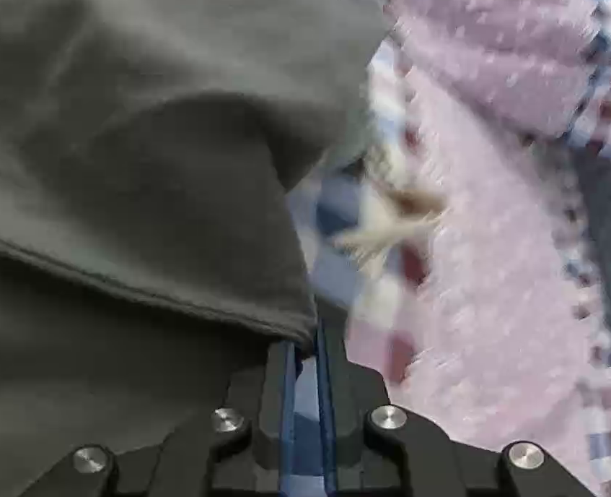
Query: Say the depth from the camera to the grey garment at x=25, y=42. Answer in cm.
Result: 9.5cm
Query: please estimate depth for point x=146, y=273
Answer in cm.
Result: 10.8cm
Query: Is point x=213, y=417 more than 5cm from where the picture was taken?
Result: yes
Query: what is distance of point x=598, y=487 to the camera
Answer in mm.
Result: 255mm
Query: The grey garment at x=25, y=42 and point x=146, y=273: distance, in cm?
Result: 7.4cm
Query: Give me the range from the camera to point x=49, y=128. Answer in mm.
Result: 100mm
